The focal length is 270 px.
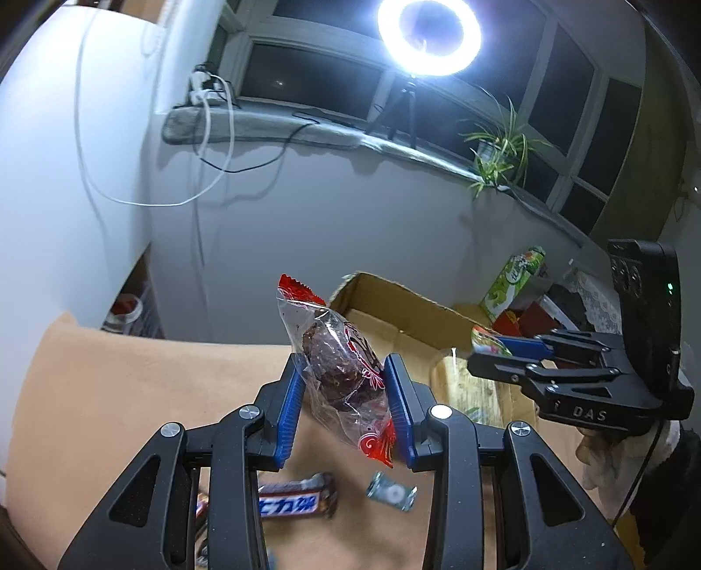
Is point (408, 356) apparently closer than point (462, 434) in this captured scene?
No

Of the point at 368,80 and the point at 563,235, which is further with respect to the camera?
the point at 368,80

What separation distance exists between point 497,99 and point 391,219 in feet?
4.29

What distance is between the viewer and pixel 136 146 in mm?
351

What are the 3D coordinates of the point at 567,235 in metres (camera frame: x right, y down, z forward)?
(0.910, -0.232, 0.814)

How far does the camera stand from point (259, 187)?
0.54 m

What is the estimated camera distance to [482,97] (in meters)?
1.08

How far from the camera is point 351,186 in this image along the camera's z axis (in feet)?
1.90

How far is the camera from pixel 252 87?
93.5cm

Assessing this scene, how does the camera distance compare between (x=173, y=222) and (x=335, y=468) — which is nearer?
(x=335, y=468)

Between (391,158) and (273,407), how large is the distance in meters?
0.59

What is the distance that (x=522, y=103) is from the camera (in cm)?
109.6

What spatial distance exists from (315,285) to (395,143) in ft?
1.42

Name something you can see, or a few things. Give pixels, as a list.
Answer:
- desk (109, 386)

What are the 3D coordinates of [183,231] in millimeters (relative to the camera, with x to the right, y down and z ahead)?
(-395, -146, 557)

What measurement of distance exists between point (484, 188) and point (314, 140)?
471 mm

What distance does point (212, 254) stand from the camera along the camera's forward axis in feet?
2.01

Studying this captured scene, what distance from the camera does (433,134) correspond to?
1.23 m
